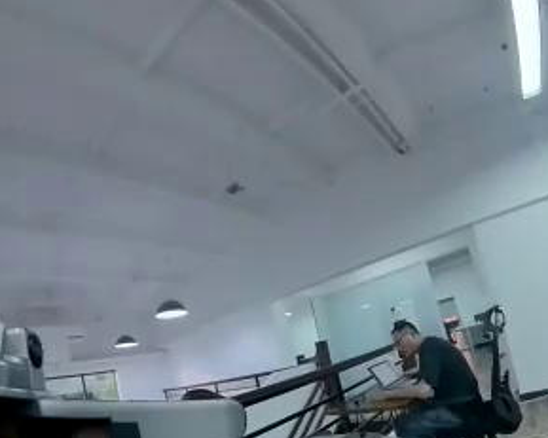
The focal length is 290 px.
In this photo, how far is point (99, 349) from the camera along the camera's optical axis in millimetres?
5395

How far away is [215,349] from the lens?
559.7 cm

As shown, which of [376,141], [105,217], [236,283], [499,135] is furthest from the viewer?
[236,283]

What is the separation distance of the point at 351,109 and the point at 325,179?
143.3 centimetres

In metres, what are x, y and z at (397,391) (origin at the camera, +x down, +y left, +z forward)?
(1.055, -0.721, 1.430)

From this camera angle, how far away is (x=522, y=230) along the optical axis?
238.6 centimetres

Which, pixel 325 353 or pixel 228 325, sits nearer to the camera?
pixel 325 353

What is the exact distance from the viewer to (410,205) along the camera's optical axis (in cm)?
336.8

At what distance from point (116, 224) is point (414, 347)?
439.0 cm

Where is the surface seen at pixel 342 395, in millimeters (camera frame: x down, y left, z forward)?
(1331, -463, 1863)

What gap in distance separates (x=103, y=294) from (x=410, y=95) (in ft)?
21.168

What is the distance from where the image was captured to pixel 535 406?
62.68 inches

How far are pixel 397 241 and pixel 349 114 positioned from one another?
163.7cm

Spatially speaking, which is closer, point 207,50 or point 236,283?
point 207,50

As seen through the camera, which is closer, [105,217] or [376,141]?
[376,141]

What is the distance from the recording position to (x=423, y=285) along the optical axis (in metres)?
4.485

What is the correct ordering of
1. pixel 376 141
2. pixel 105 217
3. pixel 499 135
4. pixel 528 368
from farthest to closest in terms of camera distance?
pixel 105 217 > pixel 376 141 > pixel 499 135 > pixel 528 368

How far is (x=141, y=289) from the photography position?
19.840ft

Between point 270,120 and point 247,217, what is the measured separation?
202.7cm

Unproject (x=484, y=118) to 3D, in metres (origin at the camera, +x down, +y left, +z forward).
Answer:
(-1.396, -2.443, 2.940)

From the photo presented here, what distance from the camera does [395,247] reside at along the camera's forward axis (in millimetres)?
3391

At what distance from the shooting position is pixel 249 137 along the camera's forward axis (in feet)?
11.519

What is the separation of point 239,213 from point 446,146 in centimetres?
322.5
